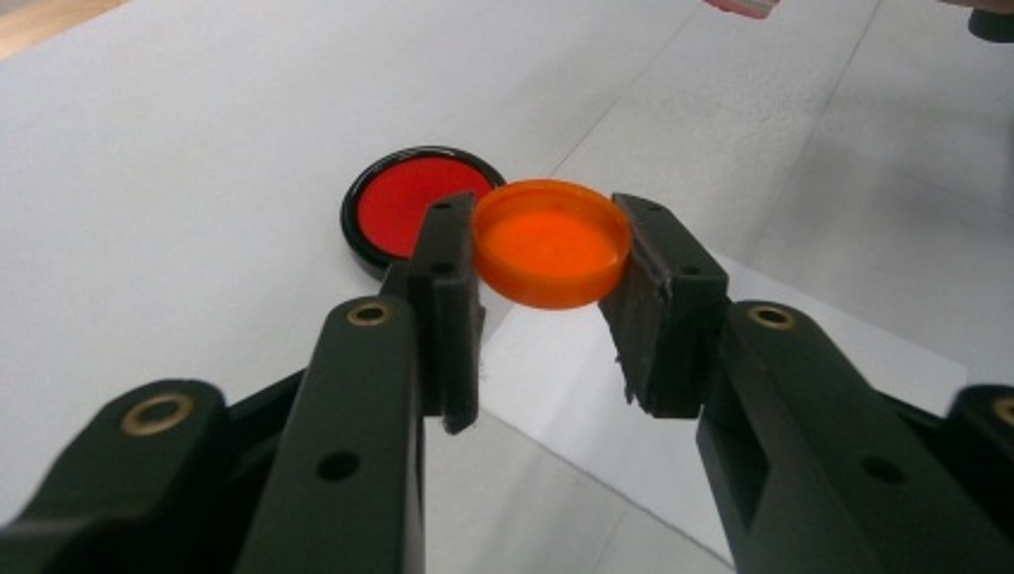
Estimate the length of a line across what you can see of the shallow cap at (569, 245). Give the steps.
Real span ≈ 2.5 cm
Opposite edges: (474, 245), (630, 245)
Apparent span = 630 − 474 = 156 px
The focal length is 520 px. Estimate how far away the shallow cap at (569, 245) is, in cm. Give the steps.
Depth = focal length × real span ÷ apparent span = 520 × 2.5 ÷ 156 = 8.3 cm
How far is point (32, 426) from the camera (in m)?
0.170
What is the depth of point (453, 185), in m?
0.217
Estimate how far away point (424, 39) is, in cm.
29.9
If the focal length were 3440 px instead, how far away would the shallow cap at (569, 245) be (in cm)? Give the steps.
Depth = focal length × real span ÷ apparent span = 3440 × 2.5 ÷ 156 = 55.1 cm
